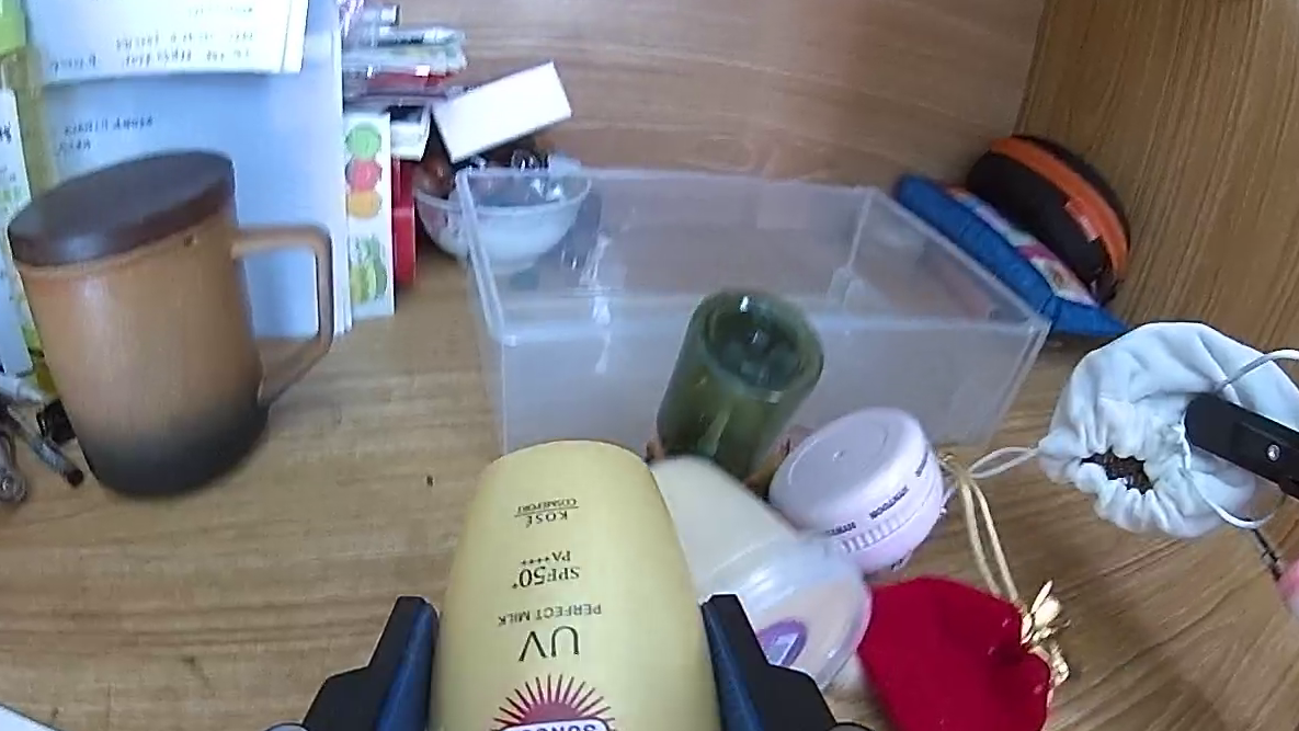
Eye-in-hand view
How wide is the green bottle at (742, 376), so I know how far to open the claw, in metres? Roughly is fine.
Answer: Something like 0.04 m.
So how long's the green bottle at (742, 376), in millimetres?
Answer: Estimated 54 mm.
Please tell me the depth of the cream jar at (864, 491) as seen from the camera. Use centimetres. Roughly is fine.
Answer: The cream jar at (864, 491) sits about 20 cm away.
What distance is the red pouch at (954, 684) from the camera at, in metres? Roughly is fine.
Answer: Looks like 0.18 m.
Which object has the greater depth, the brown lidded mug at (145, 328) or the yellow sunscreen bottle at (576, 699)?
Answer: It's the brown lidded mug.
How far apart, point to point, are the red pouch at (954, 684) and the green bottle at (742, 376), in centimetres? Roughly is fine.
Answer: About 12 cm apart.
